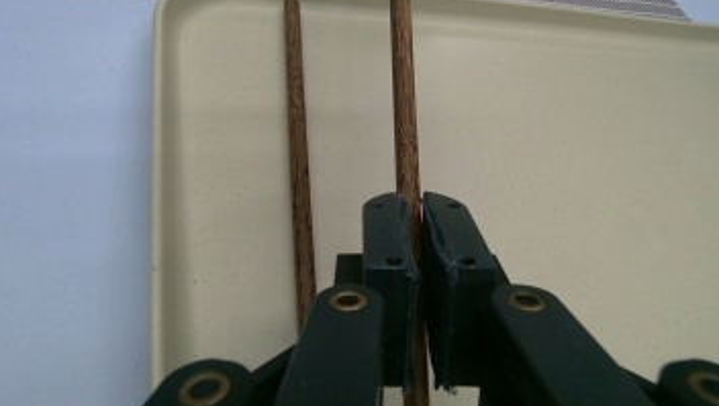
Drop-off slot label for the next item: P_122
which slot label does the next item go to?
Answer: P_122
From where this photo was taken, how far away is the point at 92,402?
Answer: About 109 millimetres.
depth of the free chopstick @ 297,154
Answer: About 160 millimetres.
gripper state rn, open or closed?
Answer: Closed, jaws nearly together
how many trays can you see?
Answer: There is one tray in view.
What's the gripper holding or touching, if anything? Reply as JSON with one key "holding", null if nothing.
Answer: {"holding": "thin brown wooden stick"}
